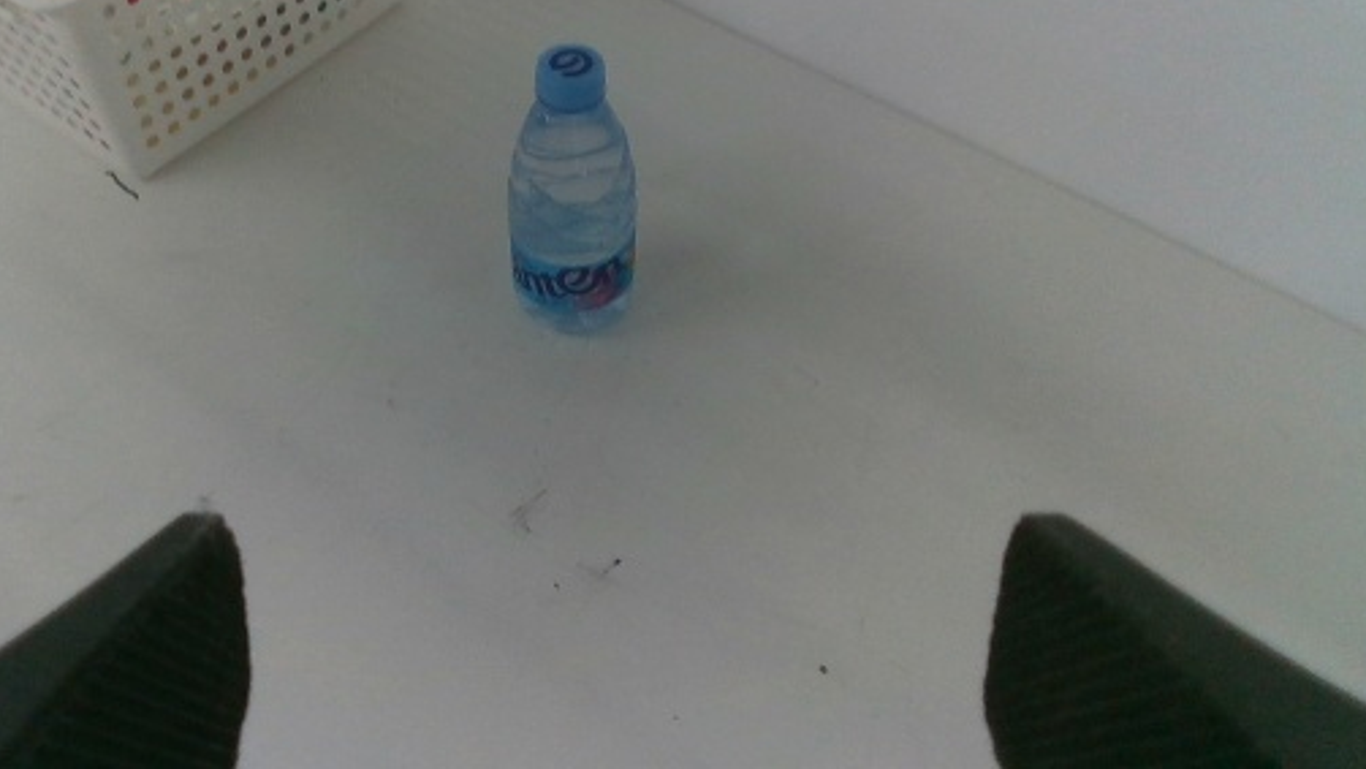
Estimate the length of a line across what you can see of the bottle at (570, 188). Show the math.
True span ~ 6.1 cm
Edges: (509, 188), (634, 188)
Span in pixels = 634 - 509 = 125 px
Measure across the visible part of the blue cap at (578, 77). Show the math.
True span ~ 3.0 cm
Edges: (536, 77), (604, 77)
Span in pixels = 604 - 536 = 68 px
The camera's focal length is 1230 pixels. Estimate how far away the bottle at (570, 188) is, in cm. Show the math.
Depth = focal length * true span / span in pixels = 1230 * 6.1 / 125 = 60.0 cm
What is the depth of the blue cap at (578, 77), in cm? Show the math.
Depth = focal length * true span / span in pixels = 1230 * 3.0 / 68 = 54.3 cm
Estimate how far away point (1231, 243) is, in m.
0.68
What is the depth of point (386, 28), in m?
0.83
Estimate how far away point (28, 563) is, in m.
0.58
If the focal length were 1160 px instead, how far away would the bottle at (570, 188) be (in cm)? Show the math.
Depth = focal length * true span / span in pixels = 1160 * 6.1 / 125 = 56.6 cm
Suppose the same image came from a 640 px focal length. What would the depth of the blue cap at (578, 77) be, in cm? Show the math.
Depth = focal length * true span / span in pixels = 640 * 3.0 / 68 = 28.2 cm
